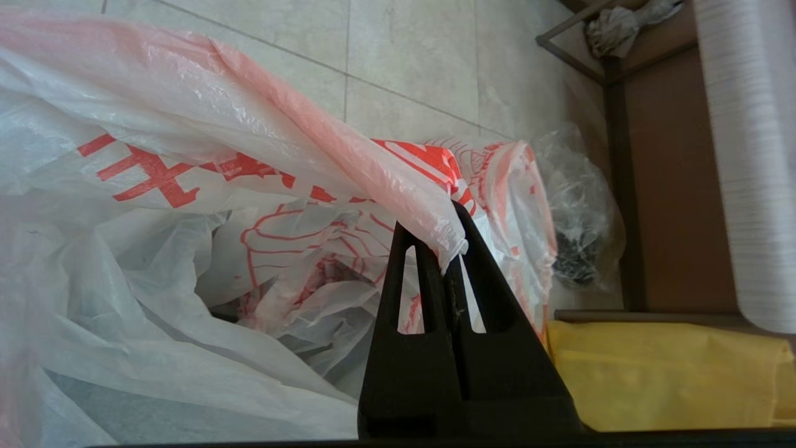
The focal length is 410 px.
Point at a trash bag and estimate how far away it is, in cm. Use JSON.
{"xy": [587, 218], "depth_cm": 81.9}
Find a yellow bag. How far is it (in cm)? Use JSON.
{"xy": [656, 375], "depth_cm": 66.5}
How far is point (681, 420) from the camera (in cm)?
63.9
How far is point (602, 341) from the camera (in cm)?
73.2
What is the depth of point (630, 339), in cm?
70.0
